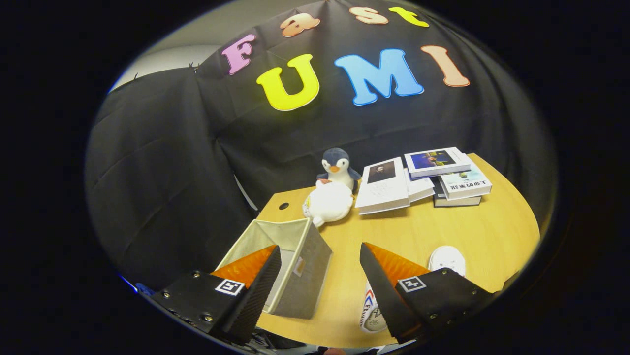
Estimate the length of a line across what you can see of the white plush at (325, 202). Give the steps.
Actual size ≈ 14.7 cm
Edges: (310, 193), (346, 215)
Apparent size = √((346 - 310)² + (215 - 193)²) = 42 px
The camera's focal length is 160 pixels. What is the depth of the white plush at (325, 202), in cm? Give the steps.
Depth = focal length × actual size / apparent size = 160 × 14.7 / 42 = 56.0 cm
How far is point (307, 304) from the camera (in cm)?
25.3
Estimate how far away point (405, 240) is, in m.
0.36
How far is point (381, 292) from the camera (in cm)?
7.7
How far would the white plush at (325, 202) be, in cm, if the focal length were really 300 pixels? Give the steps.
Depth = focal length × actual size / apparent size = 300 × 14.7 / 42 = 105.0 cm
